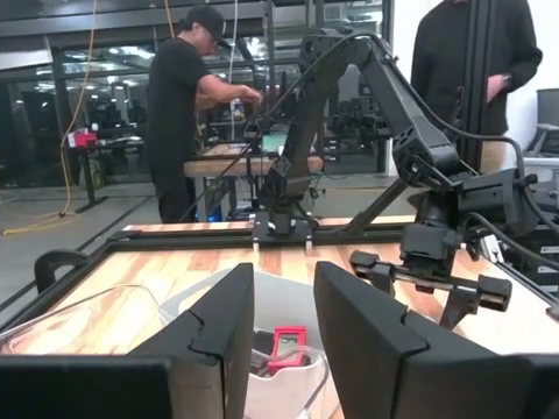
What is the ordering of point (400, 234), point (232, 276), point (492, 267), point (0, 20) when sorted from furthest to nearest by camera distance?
point (0, 20) → point (400, 234) → point (492, 267) → point (232, 276)

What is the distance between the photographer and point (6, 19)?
166.49 inches

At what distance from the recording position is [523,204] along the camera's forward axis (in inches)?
17.50

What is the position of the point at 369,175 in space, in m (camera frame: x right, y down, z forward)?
(1.101, -0.424, 4.741)

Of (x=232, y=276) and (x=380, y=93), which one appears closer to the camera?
(x=232, y=276)

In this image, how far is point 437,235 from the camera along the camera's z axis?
442 mm

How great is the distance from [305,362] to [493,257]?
485mm

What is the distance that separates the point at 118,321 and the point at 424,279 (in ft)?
1.38

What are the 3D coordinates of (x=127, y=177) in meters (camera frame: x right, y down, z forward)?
(-2.188, -0.461, 5.279)

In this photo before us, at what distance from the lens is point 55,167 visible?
479.0cm

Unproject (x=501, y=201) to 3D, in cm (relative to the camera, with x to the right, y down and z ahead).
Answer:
(24.9, -0.8, 43.9)

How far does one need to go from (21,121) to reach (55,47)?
1055 millimetres

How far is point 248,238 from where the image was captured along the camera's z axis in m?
0.83

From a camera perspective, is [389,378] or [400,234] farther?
[400,234]

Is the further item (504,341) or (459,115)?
(459,115)

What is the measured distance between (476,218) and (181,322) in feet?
1.53

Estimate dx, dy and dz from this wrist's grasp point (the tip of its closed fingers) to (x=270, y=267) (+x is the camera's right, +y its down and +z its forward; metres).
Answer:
(-0.021, 0.088, 0.601)

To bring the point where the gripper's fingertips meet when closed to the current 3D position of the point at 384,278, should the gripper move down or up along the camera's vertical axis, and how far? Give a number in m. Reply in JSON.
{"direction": "down", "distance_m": 0.068}

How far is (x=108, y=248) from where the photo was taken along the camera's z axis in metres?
0.81

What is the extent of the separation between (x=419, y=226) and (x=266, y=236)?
404 millimetres

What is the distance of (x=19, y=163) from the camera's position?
4.72 metres

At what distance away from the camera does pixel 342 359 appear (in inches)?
3.30

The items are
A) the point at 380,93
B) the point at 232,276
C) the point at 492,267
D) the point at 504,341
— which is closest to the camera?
the point at 232,276

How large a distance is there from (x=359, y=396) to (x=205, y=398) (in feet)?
0.14

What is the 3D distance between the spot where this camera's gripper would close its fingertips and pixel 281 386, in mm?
241

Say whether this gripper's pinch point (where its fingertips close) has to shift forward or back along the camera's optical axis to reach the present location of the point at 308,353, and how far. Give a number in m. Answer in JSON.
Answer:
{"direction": "forward", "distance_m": 0.292}

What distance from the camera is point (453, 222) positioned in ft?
1.60
